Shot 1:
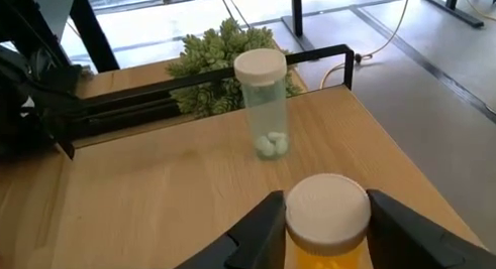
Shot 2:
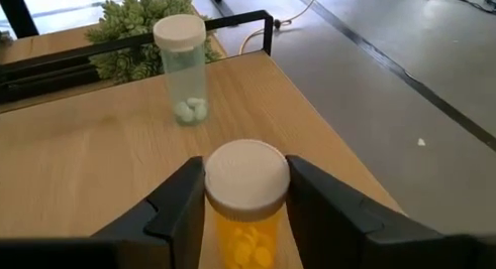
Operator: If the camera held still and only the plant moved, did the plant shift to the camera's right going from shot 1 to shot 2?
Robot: no
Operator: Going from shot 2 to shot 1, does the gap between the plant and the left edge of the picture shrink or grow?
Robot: grow
